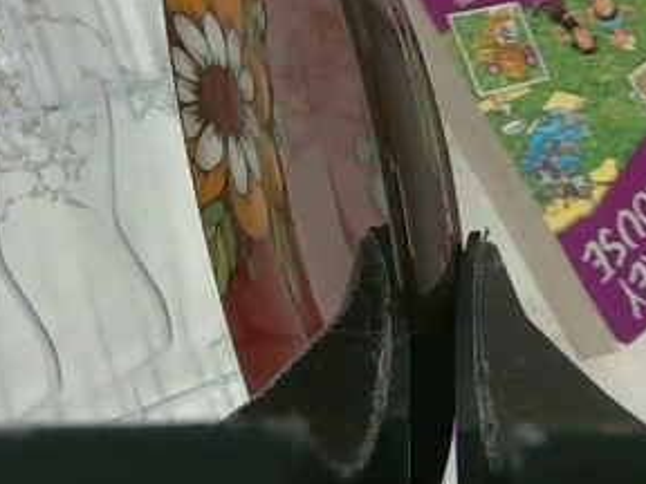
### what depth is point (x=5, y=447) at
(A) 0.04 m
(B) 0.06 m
A

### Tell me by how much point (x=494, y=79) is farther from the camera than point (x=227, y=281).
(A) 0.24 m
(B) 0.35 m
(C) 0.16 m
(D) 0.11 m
D

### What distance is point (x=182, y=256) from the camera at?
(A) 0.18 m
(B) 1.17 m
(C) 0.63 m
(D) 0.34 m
D

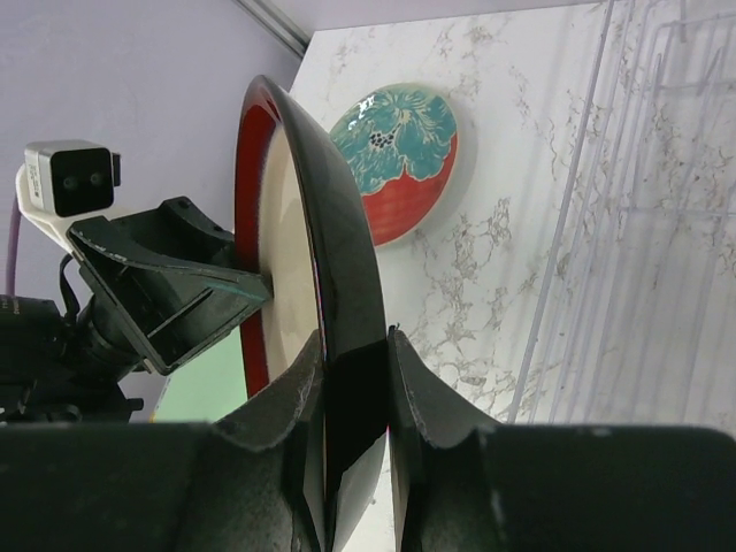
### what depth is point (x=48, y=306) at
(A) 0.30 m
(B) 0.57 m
A

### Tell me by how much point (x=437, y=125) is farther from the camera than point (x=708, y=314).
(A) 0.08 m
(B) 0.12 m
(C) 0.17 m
C

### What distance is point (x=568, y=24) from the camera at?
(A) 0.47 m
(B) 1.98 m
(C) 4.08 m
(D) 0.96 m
A

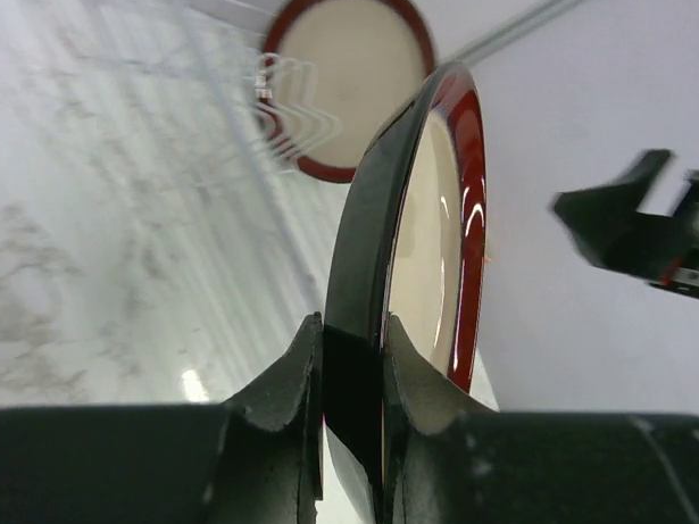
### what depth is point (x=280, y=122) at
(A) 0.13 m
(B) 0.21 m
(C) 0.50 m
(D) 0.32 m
C

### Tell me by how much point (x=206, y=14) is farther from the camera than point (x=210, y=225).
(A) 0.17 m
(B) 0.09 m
B

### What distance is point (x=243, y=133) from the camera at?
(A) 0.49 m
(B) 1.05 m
A

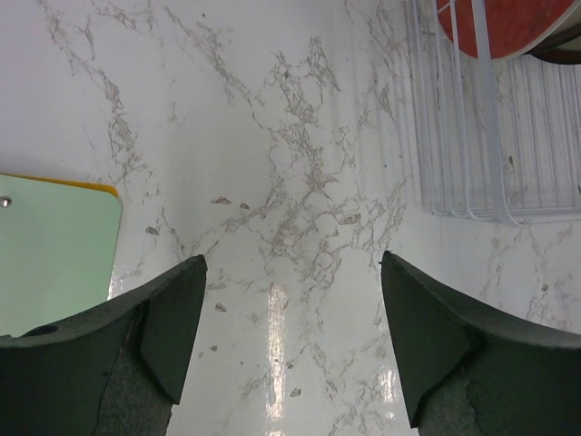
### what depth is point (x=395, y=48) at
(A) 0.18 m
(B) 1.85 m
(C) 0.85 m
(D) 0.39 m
D

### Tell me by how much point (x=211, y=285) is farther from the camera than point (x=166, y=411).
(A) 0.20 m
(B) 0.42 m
A

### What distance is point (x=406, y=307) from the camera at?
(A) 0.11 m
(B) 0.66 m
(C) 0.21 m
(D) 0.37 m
A

